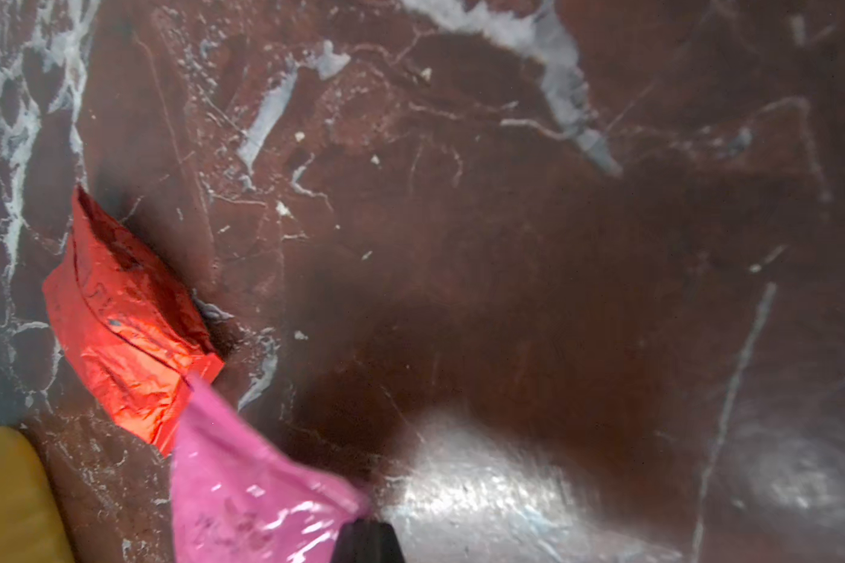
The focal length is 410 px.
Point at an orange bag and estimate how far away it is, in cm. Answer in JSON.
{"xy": [125, 320], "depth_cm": 15.3}
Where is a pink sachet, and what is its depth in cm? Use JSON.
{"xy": [262, 513], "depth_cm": 11.1}
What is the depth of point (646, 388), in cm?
9.2
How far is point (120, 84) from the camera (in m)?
0.167
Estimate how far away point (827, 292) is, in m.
0.075
